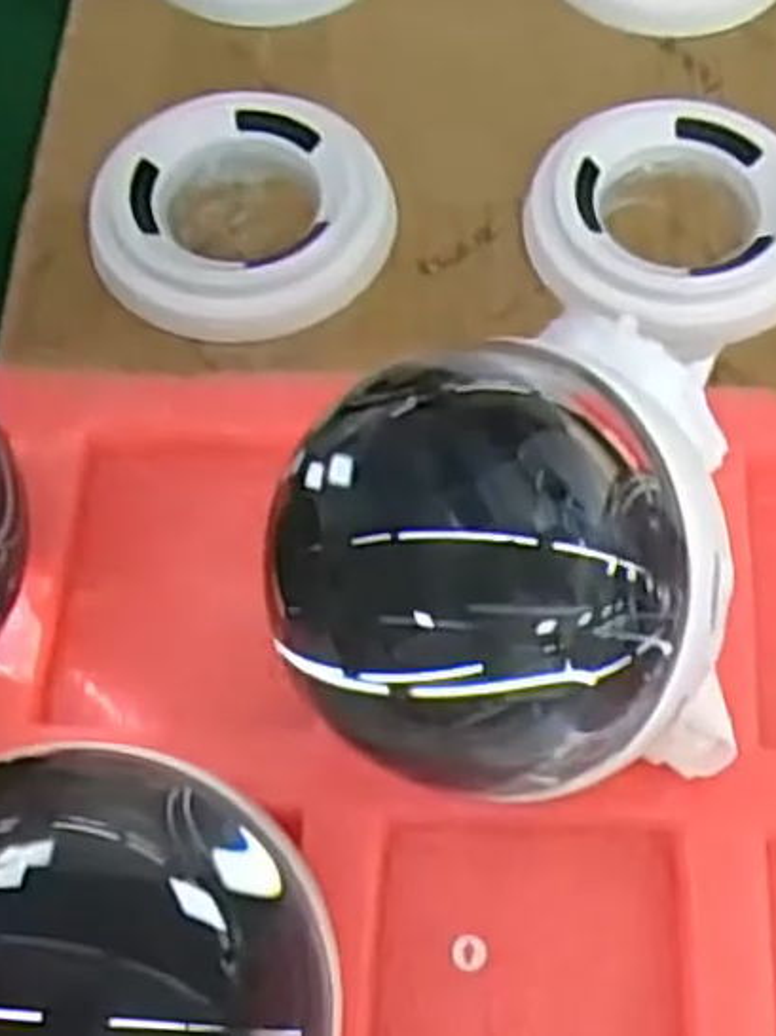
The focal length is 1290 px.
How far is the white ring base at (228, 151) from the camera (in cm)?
31.2
